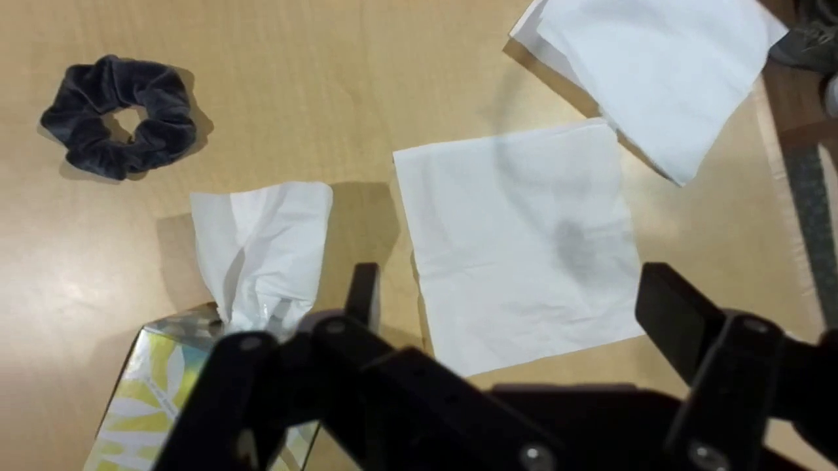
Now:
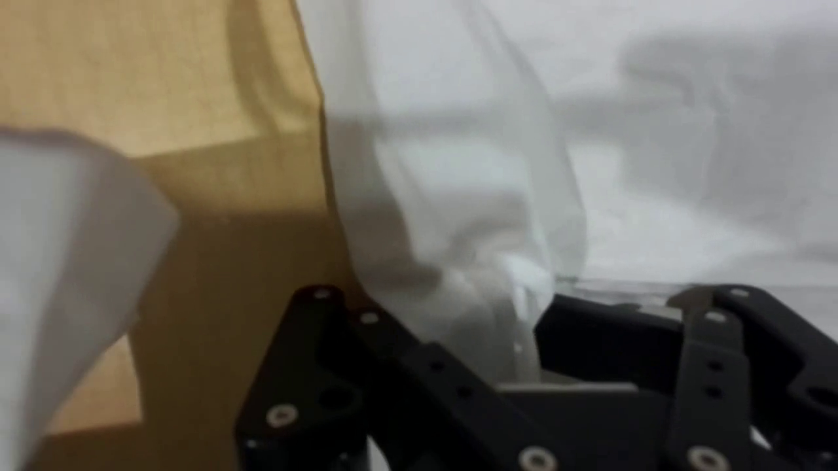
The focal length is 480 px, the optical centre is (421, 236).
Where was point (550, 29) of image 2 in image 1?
[435, 153]
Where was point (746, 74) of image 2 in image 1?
[500, 167]
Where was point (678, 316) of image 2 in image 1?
on the gripper
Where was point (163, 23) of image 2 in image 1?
[297, 150]
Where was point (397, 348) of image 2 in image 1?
on the gripper
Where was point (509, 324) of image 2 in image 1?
on the gripper
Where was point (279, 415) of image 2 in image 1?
on the gripper
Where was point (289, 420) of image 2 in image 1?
on the gripper
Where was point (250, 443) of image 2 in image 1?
on the gripper
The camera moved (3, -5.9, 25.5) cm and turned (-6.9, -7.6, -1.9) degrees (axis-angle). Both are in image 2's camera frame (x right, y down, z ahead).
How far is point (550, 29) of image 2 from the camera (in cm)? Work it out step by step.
Match in image 1: (435, 153)
Lens distortion: small
Corrected for the turn = (435, 153) rotated by (6.9, 7.6, 1.9) degrees = (505, 92)
Disparity in y = 92 - 29 = 63 px
Pixels from centre = 92 - 236 = -144 px
Depth = (focal length * move down - pixels from centre * move ahead) / disparity = (480 * (-5.9) - (-144) * 25.5) / 63 = (-2832 - (-3672)) / 63 = 840 / 63 = 13.3 cm
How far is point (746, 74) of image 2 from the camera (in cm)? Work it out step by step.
Match in image 1: (500, 167)
Lens distortion: small
Corrected for the turn = (500, 167) rotated by (6.9, 7.6, 1.9) degrees = (574, 107)
Disparity in x = 574 - 746 = -172 px
Pixels from centre = 574 - 421 = 153 px
Depth = (focal length * move right - pixels from centre * move ahead) / disparity = (480 * 3 - 153 * 25.5) / (-172) = (1440 - 3901.5) / (-172) = -2461.5 / (-172) = 14.3 cm
